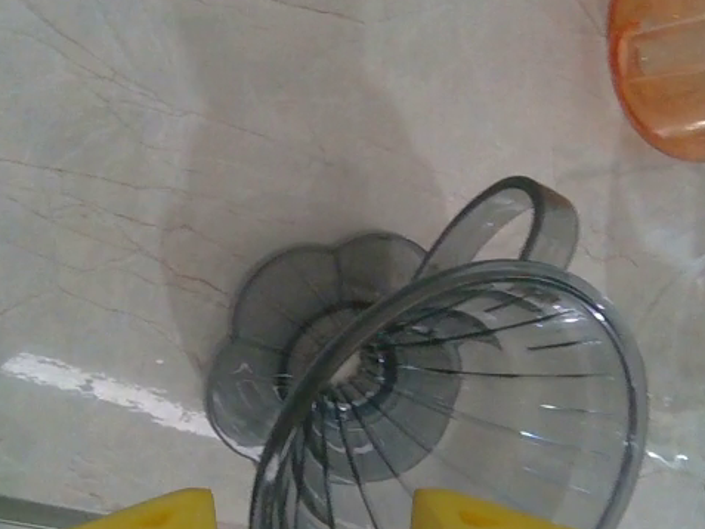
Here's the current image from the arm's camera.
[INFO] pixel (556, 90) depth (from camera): 221 millimeters
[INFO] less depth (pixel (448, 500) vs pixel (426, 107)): Pixel (448, 500)
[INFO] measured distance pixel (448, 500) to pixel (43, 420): 139 millimeters
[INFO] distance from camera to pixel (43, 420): 169 millimeters
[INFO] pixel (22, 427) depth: 166 millimeters
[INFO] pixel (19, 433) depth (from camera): 166 millimeters
